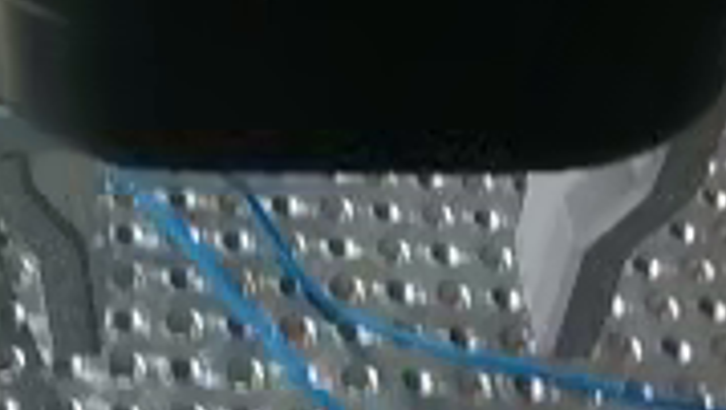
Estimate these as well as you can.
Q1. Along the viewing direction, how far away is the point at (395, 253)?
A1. 333 mm, roughly.

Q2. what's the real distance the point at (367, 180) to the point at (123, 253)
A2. Best guess: 75 mm.

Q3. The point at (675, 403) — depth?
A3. 315 mm from the camera.

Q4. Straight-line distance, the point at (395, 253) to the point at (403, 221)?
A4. About 11 mm apart.

